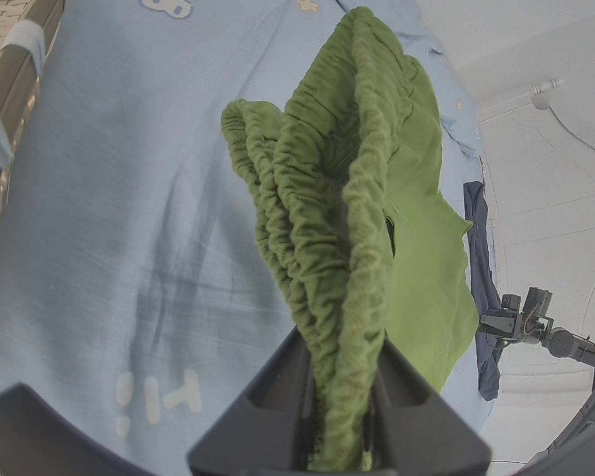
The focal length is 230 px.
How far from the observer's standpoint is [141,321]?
0.099m

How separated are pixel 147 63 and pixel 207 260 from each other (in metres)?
0.125

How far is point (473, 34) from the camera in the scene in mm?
804

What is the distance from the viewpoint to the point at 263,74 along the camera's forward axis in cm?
15.9

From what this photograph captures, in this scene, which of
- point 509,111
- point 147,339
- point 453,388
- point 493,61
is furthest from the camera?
point 493,61

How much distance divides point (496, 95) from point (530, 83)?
0.216m

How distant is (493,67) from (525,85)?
12.33 inches

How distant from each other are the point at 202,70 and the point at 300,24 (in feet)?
0.521

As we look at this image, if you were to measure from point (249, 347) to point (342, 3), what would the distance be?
18.90 inches

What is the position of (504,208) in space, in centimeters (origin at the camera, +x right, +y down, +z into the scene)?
(89.6, -10.0, 74.7)

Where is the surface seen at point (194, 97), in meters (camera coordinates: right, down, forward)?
(-0.068, -0.085, 0.124)

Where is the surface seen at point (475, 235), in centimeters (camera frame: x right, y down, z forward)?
(45.2, 0.7, 48.2)

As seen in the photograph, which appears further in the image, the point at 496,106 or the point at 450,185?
the point at 496,106

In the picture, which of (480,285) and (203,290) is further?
(480,285)

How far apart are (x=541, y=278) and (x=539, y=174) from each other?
0.452 metres

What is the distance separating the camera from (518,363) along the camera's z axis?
1.921 ft

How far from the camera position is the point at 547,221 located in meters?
0.585

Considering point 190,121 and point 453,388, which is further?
point 453,388

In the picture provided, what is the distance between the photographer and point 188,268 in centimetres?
11.7

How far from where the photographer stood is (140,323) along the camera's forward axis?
0.099 meters

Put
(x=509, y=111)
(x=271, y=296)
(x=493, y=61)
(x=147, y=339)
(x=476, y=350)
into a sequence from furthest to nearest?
(x=493, y=61), (x=509, y=111), (x=476, y=350), (x=271, y=296), (x=147, y=339)

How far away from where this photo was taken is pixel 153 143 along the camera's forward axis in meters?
0.109

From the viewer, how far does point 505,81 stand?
78.9 centimetres
